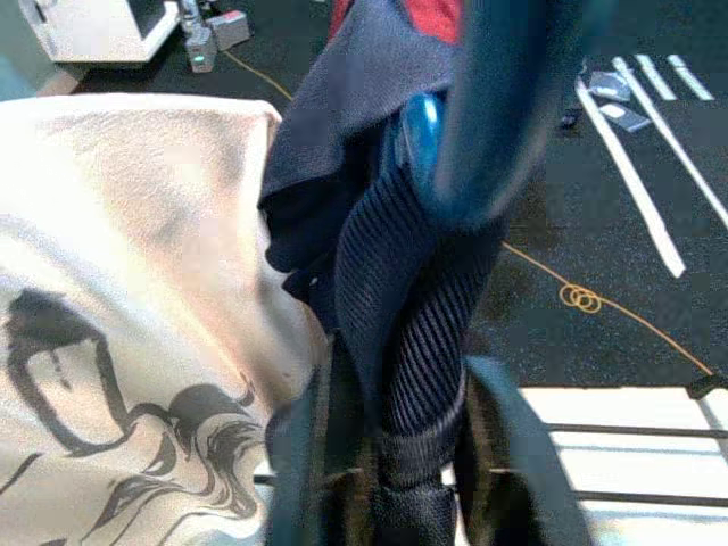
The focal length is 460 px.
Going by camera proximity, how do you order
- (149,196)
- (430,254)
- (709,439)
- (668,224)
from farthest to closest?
(668,224)
(709,439)
(149,196)
(430,254)

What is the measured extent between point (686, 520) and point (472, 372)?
94.7 centimetres

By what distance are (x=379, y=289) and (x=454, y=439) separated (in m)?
0.029

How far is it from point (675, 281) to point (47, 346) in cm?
119.3

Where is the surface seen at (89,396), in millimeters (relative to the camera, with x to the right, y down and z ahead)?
(-122, 59, 206)

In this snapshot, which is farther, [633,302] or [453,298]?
[633,302]

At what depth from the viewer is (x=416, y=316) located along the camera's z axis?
0.064 m

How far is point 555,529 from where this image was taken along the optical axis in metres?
0.060

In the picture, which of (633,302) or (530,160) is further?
(633,302)

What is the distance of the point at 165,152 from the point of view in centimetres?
18.3

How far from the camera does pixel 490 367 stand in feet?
0.265

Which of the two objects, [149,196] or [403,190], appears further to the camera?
[149,196]

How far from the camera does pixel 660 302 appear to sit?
1005 mm

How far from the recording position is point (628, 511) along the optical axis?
0.766 metres

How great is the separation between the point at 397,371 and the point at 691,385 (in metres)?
1.068

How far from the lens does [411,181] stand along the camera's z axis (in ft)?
0.207

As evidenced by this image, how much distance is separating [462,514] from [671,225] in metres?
1.326

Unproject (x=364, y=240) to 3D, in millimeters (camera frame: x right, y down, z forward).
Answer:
(0, -3, 63)

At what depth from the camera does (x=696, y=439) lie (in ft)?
2.737

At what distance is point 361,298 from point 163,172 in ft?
0.494

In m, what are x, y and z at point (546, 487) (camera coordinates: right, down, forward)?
(0.026, 0.031, 0.064)

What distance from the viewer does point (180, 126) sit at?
179 millimetres

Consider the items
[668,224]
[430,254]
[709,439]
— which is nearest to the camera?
[430,254]
